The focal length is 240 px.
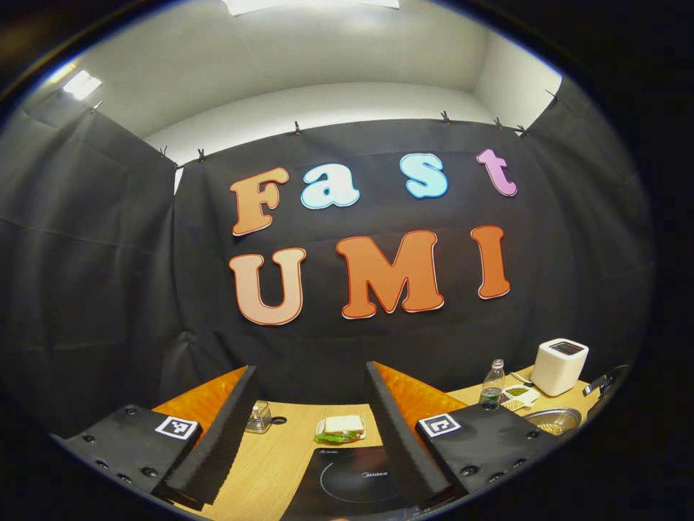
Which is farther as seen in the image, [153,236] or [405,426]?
[153,236]

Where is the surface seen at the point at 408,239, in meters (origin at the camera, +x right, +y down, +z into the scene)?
(0.211, -0.081, 0.760)

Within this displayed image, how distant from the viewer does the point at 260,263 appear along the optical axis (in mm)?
793

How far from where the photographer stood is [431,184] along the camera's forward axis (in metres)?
0.804

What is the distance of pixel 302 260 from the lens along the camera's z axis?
781 millimetres

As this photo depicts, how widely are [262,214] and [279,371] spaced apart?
0.693m

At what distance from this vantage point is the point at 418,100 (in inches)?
84.11

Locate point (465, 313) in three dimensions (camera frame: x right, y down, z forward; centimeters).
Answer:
(43.0, 20.7, 72.4)

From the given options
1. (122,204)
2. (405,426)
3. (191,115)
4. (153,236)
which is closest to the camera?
(405,426)

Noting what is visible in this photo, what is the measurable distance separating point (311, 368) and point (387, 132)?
116.0 cm

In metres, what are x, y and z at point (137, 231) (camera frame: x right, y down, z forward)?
(-0.776, -0.129, 0.596)

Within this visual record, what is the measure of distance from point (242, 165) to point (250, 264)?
0.565 m

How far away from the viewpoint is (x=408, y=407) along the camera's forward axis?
0.297ft

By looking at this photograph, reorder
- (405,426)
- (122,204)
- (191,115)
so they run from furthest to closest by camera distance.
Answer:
1. (191,115)
2. (122,204)
3. (405,426)

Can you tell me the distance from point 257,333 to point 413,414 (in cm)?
78.9

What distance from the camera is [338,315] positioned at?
74.4 cm

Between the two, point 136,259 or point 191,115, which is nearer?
point 136,259

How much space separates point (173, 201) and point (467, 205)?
132.2 cm

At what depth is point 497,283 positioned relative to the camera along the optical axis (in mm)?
720

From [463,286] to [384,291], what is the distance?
291mm

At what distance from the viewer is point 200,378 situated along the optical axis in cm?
68.5

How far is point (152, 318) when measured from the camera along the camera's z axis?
58.7 centimetres

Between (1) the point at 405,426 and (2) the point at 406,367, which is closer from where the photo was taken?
(1) the point at 405,426
